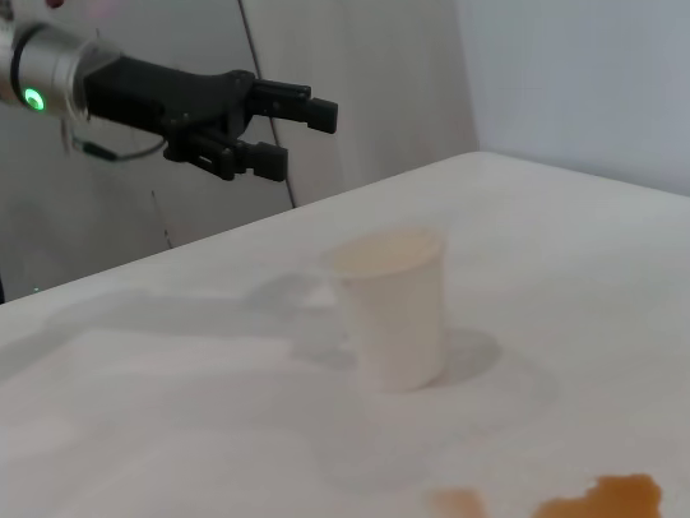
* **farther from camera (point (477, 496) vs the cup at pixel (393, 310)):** The cup at pixel (393, 310)
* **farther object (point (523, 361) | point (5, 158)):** Point (5, 158)
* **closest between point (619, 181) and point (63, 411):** Point (63, 411)
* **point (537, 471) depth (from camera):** 36 centimeters
